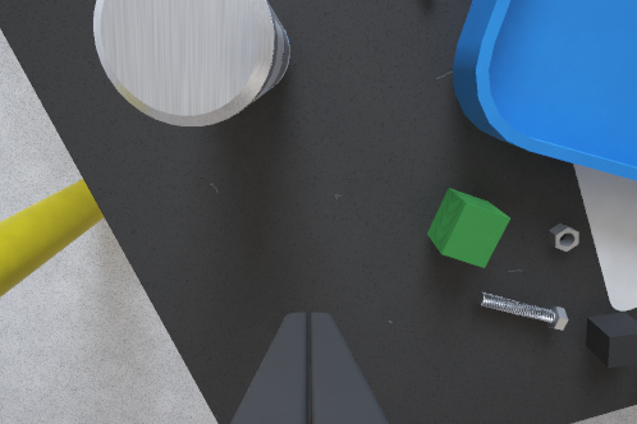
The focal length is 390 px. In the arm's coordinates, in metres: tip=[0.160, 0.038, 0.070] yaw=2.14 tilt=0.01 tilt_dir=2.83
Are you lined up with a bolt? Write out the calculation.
Bolt: at (546, 313)
Where the gripper would land: (306, 191)
Gap right in the image ≈ 0.174 m
Gap up in the image ≈ -0.092 m
Image right, in the arm's axes = (cos(yaw), sin(yaw)) = (cos(2.14), sin(2.14)) = (-0.539, 0.842)
Image up, in the arm's axes = (-sin(yaw), cos(yaw)) = (-0.842, -0.539)
Move = gap right · image right + gap up · image up = 0.174 · (-0.539, 0.842) + (-0.092) · (-0.842, -0.539) = (-0.016, 0.196) m
Goal = tip + move = (0.160, 0.038) + (-0.016, 0.196) = (0.144, 0.234) m
Distance to move = √((-0.016)² + 0.196²) = 0.197 m
Lined up (within 0.02 m)? 0.197 ≥ 0.02, so no
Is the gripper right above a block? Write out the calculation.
Block: at (467, 227)
Where the gripper would land: (306, 191)
Gap right in the image ≈ 0.100 m
Gap up in the image ≈ -0.015 m
Image right, in the arm's axes = (cos(yaw), sin(yaw)) = (cos(2.14), sin(2.14)) = (-0.539, 0.842)
Image up, in the arm's axes = (-sin(yaw), cos(yaw)) = (-0.842, -0.539)
Move = gap right · image right + gap up · image up = 0.100 · (-0.539, 0.842) + (-0.015) · (-0.842, -0.539) = (-0.041, 0.092) m
Goal = tip + move = (0.160, 0.038) + (-0.041, 0.092) = (0.119, 0.130) m
Distance to move = √((-0.041)² + 0.092²) = 0.101 m
Lined up (within 0.02 m)? 0.101 ≥ 0.02, so no
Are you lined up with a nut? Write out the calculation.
Nut: at (567, 242)
Where the gripper would land: (306, 191)
Gap right in the image ≈ 0.184 m
Gap up in the image ≈ -0.038 m
Image right, in the arm's axes = (cos(yaw), sin(yaw)) = (cos(2.14), sin(2.14)) = (-0.539, 0.842)
Image up, in the arm's axes = (-sin(yaw), cos(yaw)) = (-0.842, -0.539)
Move = gap right · image right + gap up · image up = 0.184 · (-0.539, 0.842) + (-0.038) · (-0.842, -0.539) = (-0.067, 0.175) m
Goal = tip + move = (0.160, 0.038) + (-0.067, 0.175) = (0.093, 0.213) m
Distance to move = √((-0.067)² + 0.175²) = 0.187 m
Lined up (within 0.02 m)? 0.187 ≥ 0.02, so no
